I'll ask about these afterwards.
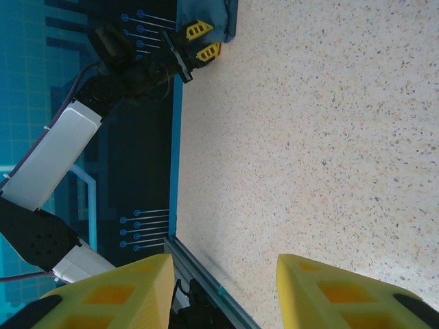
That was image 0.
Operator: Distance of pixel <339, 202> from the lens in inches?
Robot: 11.8 inches
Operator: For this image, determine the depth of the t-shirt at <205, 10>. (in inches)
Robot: 20.1 inches
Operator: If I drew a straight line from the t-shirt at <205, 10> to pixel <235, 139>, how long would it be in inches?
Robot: 10.2 inches
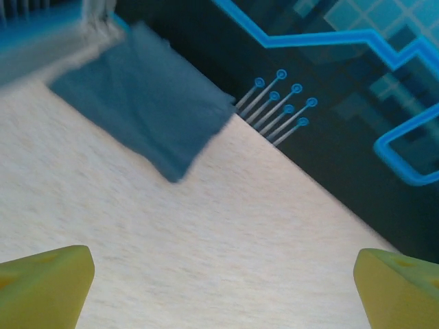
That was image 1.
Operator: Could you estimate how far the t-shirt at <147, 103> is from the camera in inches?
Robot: 15.9 inches
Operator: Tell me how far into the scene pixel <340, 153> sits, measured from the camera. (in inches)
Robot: 20.0 inches
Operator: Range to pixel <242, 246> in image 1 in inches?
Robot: 15.9 inches
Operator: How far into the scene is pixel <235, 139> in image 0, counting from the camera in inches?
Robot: 18.9 inches
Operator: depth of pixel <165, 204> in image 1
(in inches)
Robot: 14.5 inches
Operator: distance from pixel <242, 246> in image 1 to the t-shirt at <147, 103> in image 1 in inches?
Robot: 10.2 inches
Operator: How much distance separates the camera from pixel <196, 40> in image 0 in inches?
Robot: 19.6 inches
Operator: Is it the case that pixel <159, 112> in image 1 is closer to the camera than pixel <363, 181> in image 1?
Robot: yes
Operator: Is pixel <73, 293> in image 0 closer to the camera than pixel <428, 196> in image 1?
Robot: yes
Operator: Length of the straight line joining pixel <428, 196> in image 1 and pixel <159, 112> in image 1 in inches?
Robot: 20.1 inches
